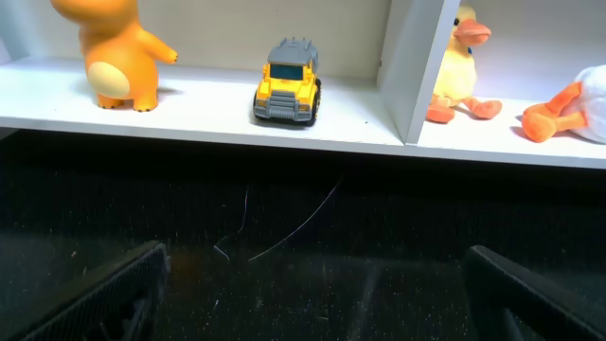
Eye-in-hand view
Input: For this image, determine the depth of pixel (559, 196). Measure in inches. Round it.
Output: Roughly 15 in from the viewpoint.
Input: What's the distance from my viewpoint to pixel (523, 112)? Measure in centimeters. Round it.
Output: It's roughly 38 cm from the lens.
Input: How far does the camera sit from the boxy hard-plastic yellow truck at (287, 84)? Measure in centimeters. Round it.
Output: 29 cm from the camera.
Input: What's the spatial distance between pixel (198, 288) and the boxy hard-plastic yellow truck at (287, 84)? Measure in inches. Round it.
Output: My estimate is 8 in.
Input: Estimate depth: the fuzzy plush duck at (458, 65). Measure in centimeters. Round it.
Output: 33 cm or so.
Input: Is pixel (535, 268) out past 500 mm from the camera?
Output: no
